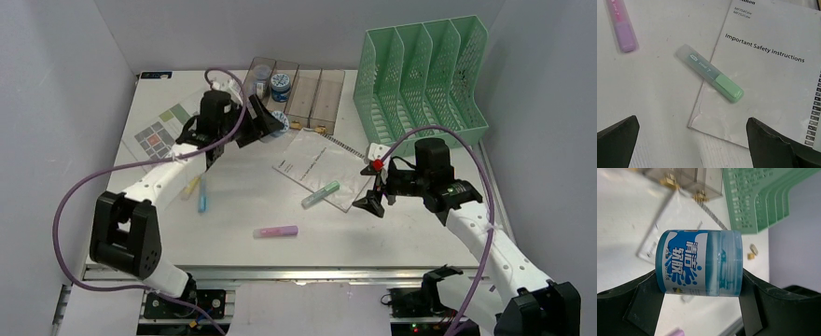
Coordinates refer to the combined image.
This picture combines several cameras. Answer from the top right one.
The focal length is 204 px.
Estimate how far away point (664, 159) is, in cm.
28.4
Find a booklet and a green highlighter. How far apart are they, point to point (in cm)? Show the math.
Booklet: pixel (771, 73), depth ≈ 32.1 cm
Green highlighter: pixel (711, 72), depth ≈ 30.0 cm
Difference across the image ≈ 9.6 cm
Depth difference = 32.1 - 30.0 = 2.1 cm
Total distance = √(difference across the image² + depth difference²) = √(9.6² + 2.1²) = 9.8 cm
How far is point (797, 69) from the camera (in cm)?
32.3
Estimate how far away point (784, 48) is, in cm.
33.2
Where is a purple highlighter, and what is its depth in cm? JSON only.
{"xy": [620, 17], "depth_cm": 31.2}
